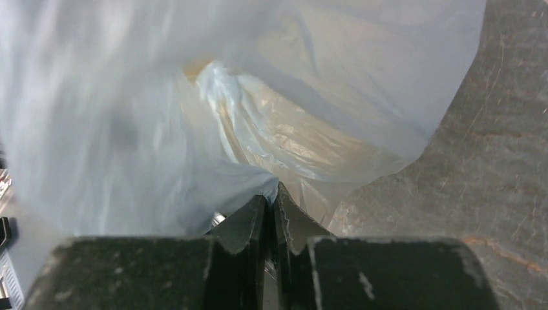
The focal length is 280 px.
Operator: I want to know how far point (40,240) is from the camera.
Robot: 0.605 metres
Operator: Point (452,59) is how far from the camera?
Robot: 0.334 metres
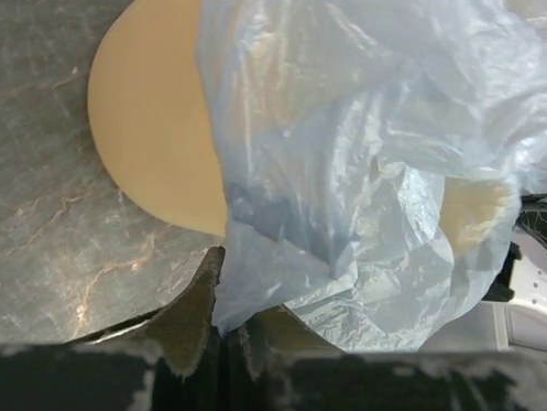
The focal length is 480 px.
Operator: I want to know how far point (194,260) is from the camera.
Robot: 0.444 metres
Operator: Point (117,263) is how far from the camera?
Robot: 0.394 metres
